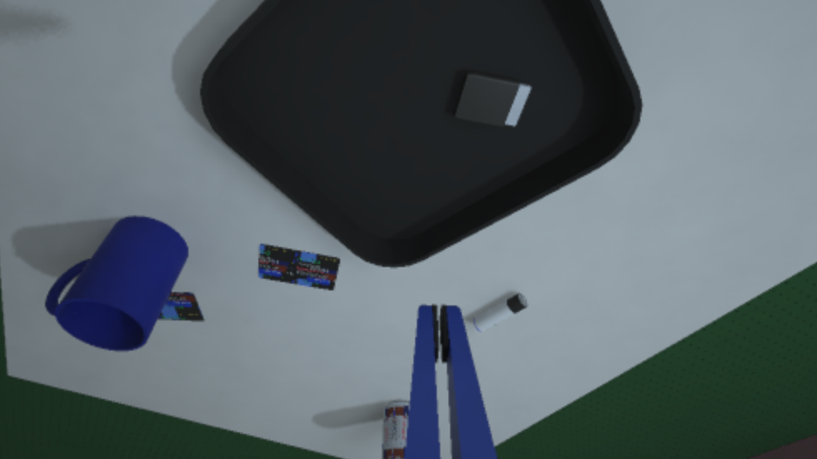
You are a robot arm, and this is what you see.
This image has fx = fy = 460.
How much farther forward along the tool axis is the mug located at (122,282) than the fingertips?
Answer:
0.19 m
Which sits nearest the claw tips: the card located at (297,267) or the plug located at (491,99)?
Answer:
the plug
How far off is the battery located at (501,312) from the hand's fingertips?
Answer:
0.42 m
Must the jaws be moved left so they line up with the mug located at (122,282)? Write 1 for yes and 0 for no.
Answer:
1
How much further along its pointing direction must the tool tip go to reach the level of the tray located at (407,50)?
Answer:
0.27 m
